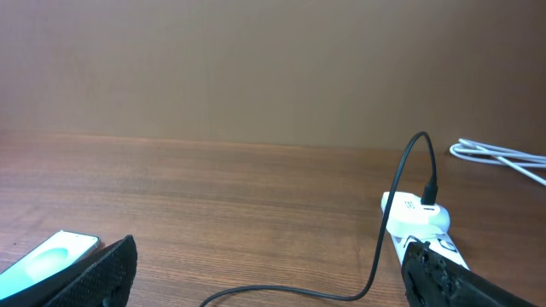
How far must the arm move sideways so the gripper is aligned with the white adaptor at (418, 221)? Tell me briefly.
From here, 170 mm right.
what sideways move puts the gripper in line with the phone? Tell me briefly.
Roughly 252 mm left for the phone.
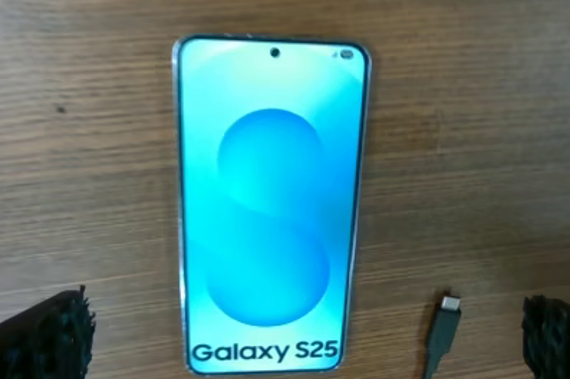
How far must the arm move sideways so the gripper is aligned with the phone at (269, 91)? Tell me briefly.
From here, 17 mm left.
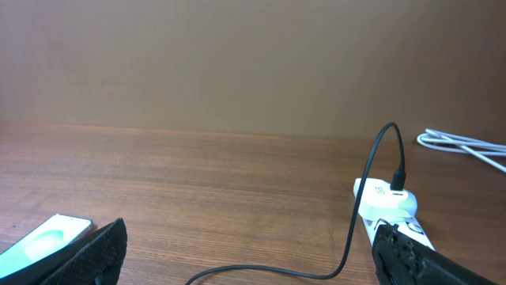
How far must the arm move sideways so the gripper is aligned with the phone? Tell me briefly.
From here, 250 mm left.
